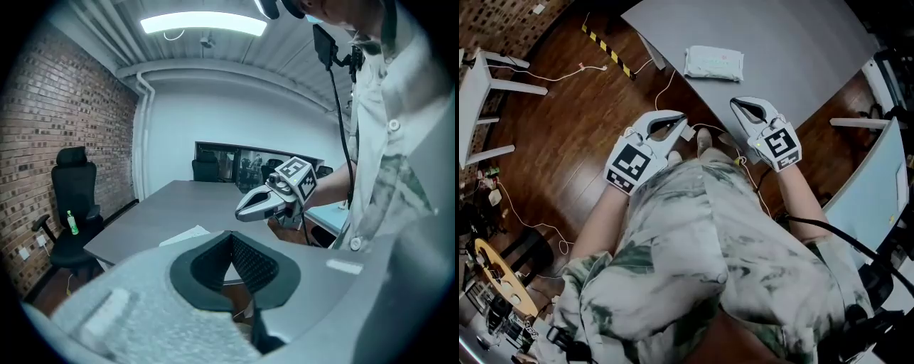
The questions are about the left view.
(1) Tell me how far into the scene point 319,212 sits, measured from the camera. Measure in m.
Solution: 0.648 m
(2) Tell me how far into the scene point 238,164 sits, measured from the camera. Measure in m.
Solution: 2.379 m
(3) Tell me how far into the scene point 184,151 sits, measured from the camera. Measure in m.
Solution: 1.898 m
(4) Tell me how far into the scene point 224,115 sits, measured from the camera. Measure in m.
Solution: 1.866 m
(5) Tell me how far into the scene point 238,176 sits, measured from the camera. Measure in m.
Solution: 2.457 m
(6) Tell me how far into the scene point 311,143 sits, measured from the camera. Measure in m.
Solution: 2.314 m
